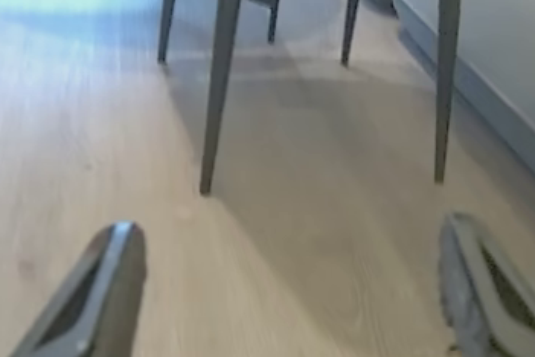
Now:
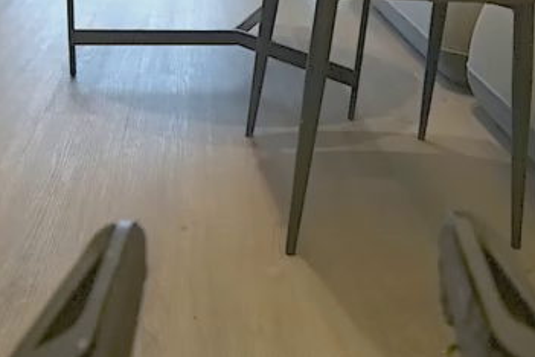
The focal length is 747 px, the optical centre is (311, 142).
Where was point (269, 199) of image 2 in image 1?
[181, 133]
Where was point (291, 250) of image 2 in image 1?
[206, 190]
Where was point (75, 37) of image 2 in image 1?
out of view
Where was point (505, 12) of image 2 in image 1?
out of view
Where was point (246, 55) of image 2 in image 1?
out of view
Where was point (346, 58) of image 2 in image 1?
out of view
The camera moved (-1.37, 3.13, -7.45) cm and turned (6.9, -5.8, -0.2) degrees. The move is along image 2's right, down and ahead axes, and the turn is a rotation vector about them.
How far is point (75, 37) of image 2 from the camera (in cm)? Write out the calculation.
In image 1: out of view, so can't triangulate
Depth ~ 179.1 cm
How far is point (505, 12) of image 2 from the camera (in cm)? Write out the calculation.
In image 1: out of view, so can't triangulate
Depth ~ 168.6 cm
